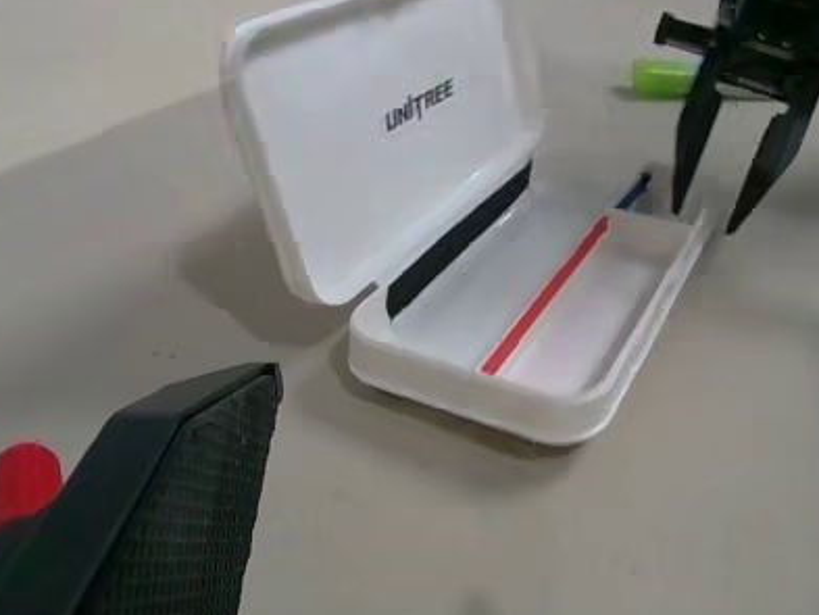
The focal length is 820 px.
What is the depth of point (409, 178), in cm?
30.2
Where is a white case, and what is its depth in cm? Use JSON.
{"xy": [365, 180], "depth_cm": 27.8}
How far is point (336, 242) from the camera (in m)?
0.266
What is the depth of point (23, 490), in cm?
19.6
